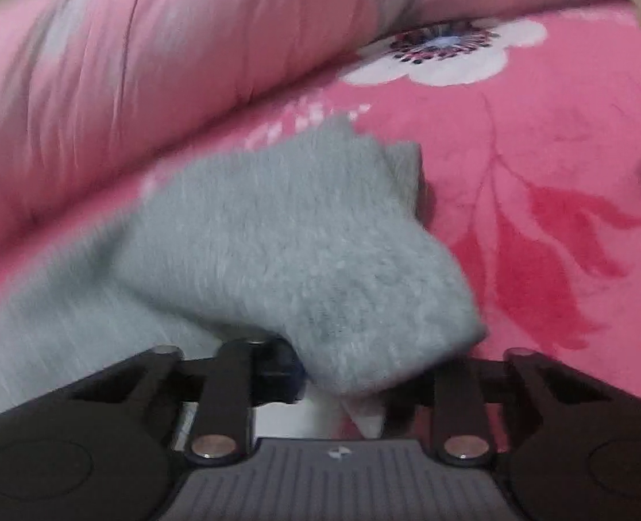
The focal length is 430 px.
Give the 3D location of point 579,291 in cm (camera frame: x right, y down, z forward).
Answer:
(9.3, 1.3, 13.5)

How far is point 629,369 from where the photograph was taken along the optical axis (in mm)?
107

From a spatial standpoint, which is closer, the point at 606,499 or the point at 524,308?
the point at 606,499

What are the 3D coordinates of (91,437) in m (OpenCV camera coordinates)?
(-0.038, 0.030, 0.059)

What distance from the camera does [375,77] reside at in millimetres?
332

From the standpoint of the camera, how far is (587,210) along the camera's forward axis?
0.525 feet

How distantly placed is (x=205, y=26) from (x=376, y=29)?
0.164 metres

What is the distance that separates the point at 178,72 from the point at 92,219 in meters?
0.136

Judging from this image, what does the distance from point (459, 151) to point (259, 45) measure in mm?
195

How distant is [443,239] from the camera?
0.586 feet

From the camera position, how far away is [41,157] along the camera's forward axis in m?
0.302

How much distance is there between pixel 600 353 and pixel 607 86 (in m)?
0.213

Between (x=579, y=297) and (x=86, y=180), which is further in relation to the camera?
(x=86, y=180)

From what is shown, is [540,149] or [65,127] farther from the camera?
[65,127]

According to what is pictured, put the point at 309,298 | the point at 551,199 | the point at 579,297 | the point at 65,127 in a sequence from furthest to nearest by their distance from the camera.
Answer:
the point at 65,127, the point at 551,199, the point at 579,297, the point at 309,298

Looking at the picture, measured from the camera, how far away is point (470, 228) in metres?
0.178

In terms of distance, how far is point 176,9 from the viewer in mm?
275

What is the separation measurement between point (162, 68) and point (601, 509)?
35.3 centimetres

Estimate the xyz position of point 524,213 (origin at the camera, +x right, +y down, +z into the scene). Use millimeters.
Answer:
(89, -20, 173)

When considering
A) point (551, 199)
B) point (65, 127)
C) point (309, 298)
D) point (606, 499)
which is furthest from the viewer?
point (65, 127)

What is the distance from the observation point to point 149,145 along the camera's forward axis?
0.340 m

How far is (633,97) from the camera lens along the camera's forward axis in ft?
0.684

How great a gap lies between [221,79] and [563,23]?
1.107 feet
